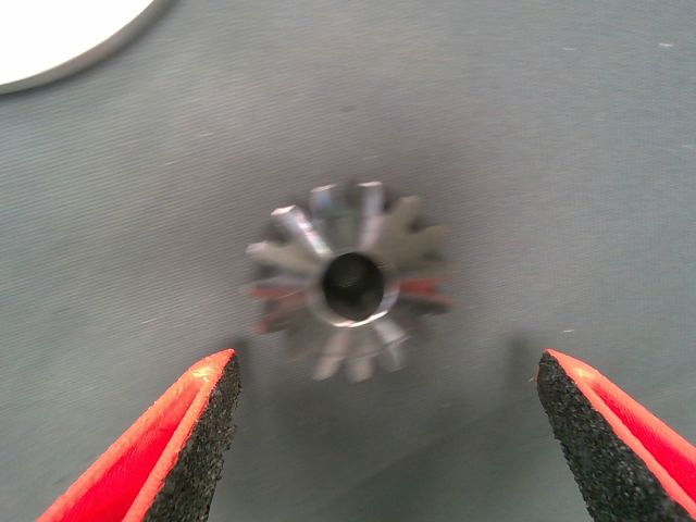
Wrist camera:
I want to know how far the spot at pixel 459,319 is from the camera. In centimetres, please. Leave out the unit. 11.7
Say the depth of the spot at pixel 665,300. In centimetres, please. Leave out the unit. 12.4
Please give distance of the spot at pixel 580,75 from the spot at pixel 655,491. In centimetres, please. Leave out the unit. 9.4
